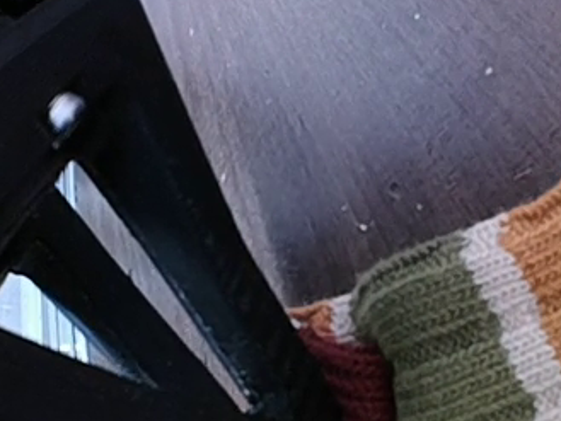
Q1. What is the direct line distance between the point at (256, 340) and the point at (375, 157) in m?
A1. 0.044

Q2. What is the direct line distance between the point at (372, 106) and the point at (242, 362) in m?
A2. 0.055

Q3. What is the direct line distance between the point at (527, 33) and the point at (202, 174) in m?
A3. 0.054

Q4. depth from camera for the point at (256, 340)
(in m)
A4. 0.079

Q5. whats closer to the camera the point at (372, 106) or the point at (527, 33)
A5. point at (527, 33)

Q6. Estimate the camera's range to the point at (242, 362). (in m)
A6. 0.082

